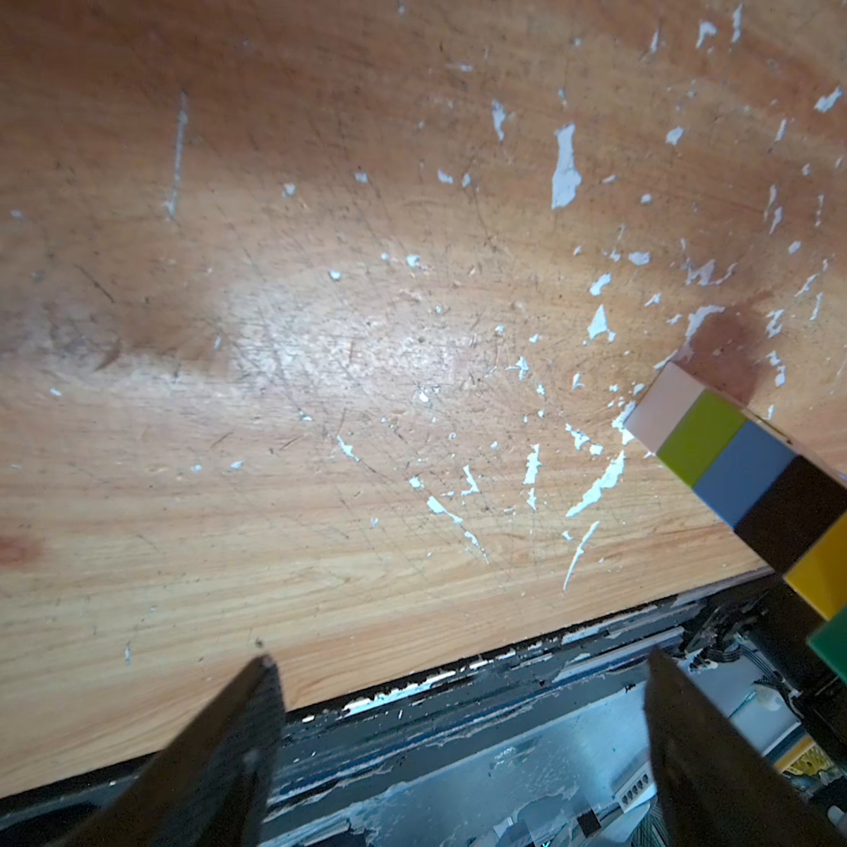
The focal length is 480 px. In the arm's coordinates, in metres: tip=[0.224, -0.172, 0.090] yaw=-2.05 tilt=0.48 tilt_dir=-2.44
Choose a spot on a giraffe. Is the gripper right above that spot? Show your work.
Giraffe: at (797, 513)
Where the gripper would land: (351, 444)
Gap right in the image ≈ 0.121 m
Gap up in the image ≈ -0.017 m
Image right, in the arm's axes = (cos(yaw), sin(yaw)) = (cos(-2.05), sin(-2.05)) = (-0.461, -0.887)
Image up, in the arm's axes = (-sin(yaw), cos(yaw)) = (0.887, -0.461)
Move = gap right × image right + gap up × image up = 0.121 × (-0.461, -0.887) + (-0.017) × (0.887, -0.461) = (-0.071, -0.099) m
Goal = tip + move = (0.224, -0.172) + (-0.071, -0.099) = (0.153, -0.271) m
Distance to move = √((-0.071)² + (-0.099)²) = 0.122 m
Lined up (within 0.02 m)? 0.122 ≥ 0.02, so no
